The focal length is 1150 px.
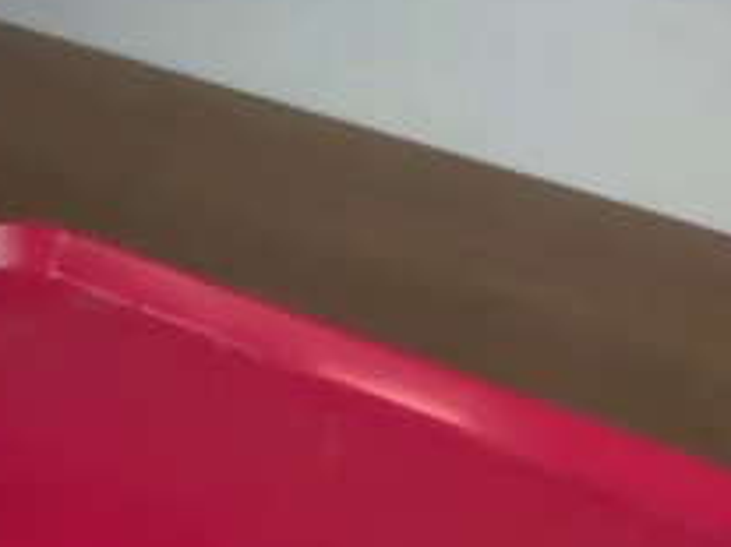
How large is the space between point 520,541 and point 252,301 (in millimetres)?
152

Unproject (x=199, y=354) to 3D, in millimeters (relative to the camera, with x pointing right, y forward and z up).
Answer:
(-60, 452, -31)

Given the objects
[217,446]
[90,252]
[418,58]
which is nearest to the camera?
[217,446]

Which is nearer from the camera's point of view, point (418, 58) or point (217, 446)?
point (217, 446)

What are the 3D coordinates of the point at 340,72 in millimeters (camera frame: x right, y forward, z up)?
(-11, 690, 118)

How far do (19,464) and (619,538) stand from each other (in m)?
0.196

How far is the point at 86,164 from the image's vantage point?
603 millimetres

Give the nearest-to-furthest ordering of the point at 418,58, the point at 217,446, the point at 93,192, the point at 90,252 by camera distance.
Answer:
the point at 217,446
the point at 90,252
the point at 93,192
the point at 418,58

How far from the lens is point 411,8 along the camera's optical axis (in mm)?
654

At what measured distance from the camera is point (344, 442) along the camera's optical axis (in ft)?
1.349

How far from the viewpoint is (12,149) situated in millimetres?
607

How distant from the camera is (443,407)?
1.399 ft

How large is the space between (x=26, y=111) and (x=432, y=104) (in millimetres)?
219

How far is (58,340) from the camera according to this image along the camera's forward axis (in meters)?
0.454

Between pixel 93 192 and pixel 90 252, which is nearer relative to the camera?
pixel 90 252

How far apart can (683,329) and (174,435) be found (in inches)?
9.28

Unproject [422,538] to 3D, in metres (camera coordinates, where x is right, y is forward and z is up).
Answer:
(0.019, 0.368, -0.085)

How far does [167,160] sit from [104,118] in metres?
0.062

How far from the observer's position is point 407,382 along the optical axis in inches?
17.09

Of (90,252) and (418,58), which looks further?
(418,58)

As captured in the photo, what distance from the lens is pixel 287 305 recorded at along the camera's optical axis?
49.8cm

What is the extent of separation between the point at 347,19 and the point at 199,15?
99 millimetres

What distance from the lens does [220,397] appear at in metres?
0.429
